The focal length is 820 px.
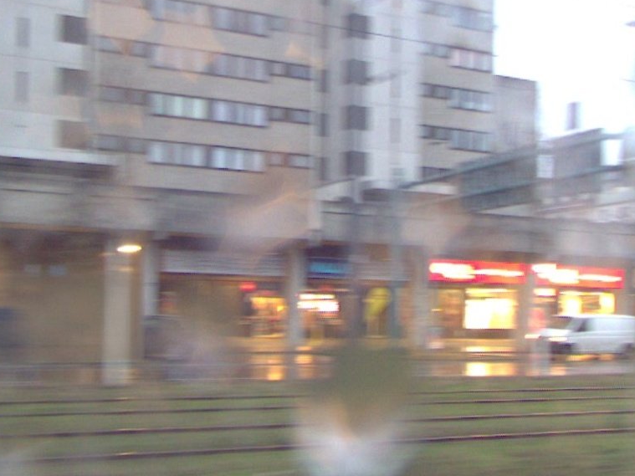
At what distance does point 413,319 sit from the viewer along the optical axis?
43.2 m

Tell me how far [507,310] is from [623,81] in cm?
4363

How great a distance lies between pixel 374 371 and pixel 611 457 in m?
10.3

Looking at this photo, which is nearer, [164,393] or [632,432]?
[632,432]

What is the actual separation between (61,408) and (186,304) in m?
42.3

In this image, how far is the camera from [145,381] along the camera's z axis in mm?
14789

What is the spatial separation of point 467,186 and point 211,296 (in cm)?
1703

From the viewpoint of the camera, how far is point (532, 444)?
8530mm

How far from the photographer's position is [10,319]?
26.9 meters

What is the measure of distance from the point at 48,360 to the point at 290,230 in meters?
14.7

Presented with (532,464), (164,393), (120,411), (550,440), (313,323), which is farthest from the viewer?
(313,323)

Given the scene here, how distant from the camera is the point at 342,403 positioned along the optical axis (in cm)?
1156

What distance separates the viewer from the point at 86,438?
7.61m

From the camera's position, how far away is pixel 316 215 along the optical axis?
3885 cm

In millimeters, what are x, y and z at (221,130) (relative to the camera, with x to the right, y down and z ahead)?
(-6006, -6351, 50925)

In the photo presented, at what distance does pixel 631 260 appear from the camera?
474cm

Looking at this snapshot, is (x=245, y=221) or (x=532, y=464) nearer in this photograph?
(x=532, y=464)

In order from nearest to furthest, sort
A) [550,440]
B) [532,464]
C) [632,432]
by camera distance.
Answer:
1. [632,432]
2. [532,464]
3. [550,440]

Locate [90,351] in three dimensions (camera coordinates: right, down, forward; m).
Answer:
(-8.00, 3.83, 28.16)

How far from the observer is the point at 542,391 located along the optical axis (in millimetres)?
13840

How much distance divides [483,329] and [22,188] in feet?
101

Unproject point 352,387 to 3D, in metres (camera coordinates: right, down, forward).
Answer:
(0.57, 2.40, 13.74)
